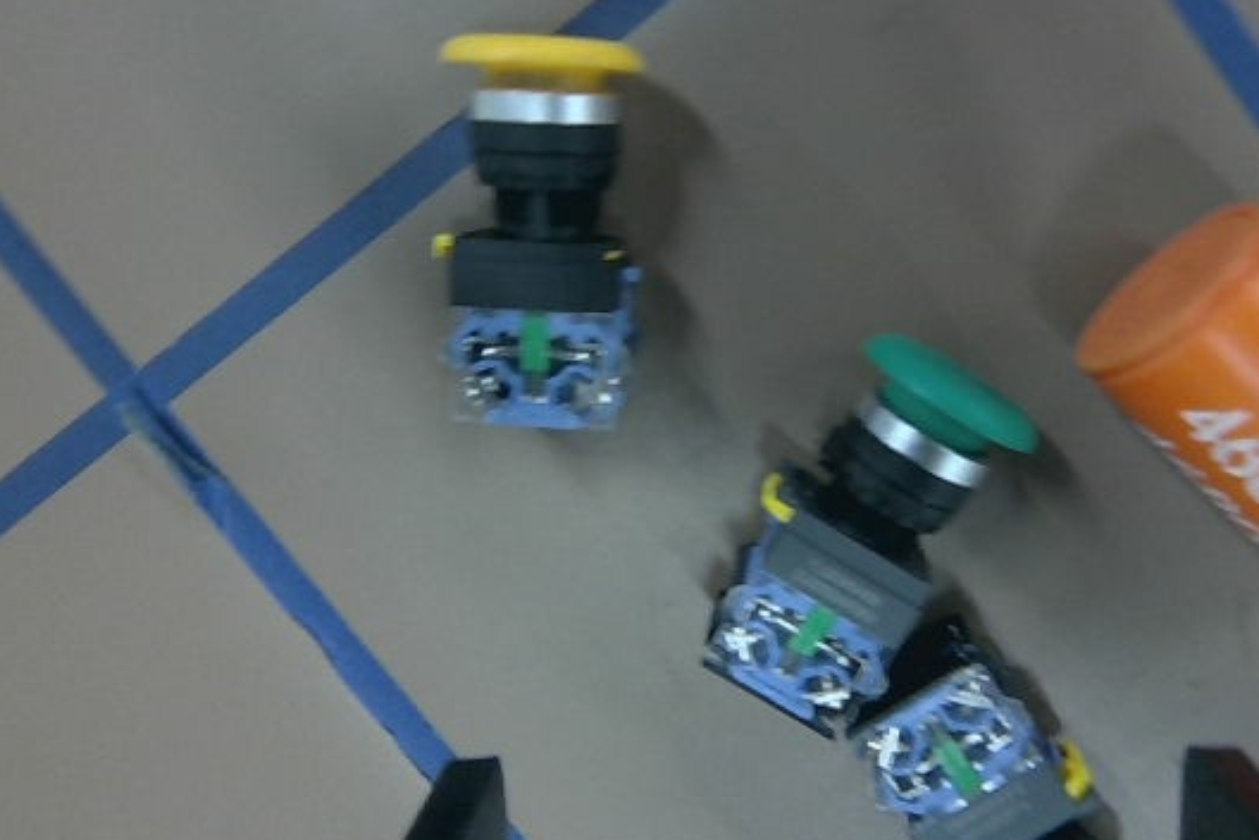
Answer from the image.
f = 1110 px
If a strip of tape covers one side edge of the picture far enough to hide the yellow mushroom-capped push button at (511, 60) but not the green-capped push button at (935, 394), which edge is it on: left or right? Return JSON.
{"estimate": "left"}
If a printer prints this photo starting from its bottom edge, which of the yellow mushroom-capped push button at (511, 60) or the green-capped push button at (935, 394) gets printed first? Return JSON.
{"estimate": "the green-capped push button"}
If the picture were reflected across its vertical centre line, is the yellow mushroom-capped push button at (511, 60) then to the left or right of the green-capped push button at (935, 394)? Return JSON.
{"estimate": "right"}
